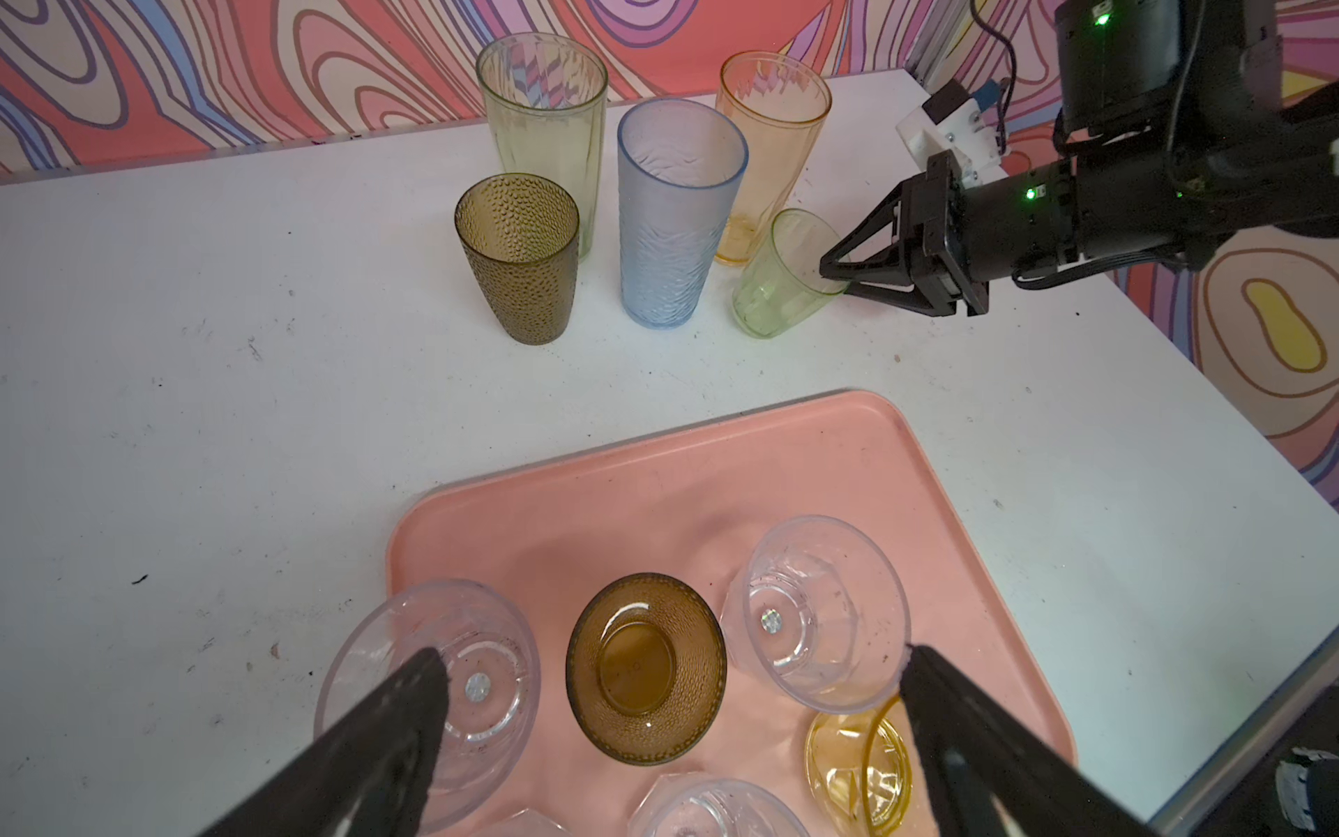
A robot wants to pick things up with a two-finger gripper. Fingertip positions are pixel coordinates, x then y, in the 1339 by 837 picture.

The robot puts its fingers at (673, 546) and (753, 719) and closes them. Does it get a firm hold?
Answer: No

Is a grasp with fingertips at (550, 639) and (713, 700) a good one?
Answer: No

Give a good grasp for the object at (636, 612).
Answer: [[616, 574], [658, 772]]

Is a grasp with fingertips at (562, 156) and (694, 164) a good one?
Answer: No

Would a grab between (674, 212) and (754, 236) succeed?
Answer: No

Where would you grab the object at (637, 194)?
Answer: [[607, 187], [741, 217]]

